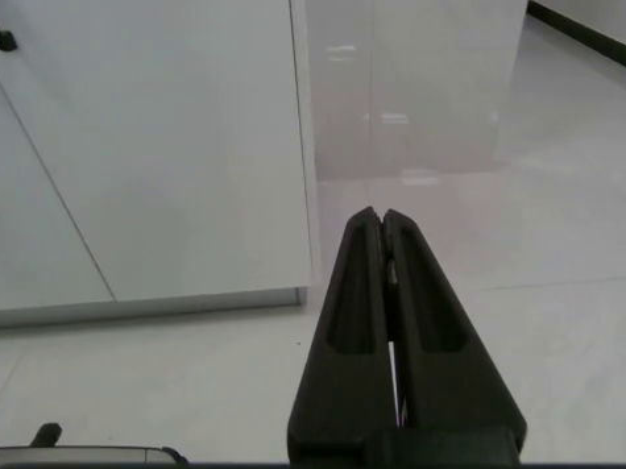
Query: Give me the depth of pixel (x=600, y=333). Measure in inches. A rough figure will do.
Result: 33
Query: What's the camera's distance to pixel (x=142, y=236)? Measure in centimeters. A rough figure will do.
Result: 78
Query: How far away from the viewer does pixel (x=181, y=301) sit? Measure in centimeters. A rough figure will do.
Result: 93
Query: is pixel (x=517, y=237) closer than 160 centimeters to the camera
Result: Yes
